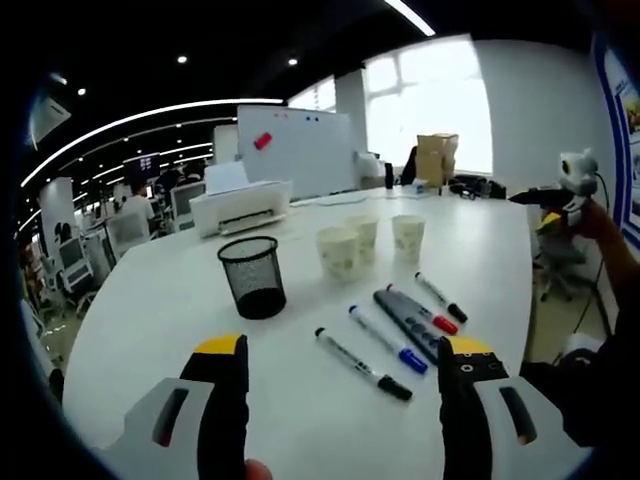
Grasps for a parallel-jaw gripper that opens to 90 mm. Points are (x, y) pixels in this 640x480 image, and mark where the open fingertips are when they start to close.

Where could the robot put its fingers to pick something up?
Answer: [[426, 300], [449, 294]]

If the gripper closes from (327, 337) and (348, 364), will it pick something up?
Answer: No

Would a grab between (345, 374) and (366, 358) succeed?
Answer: Yes

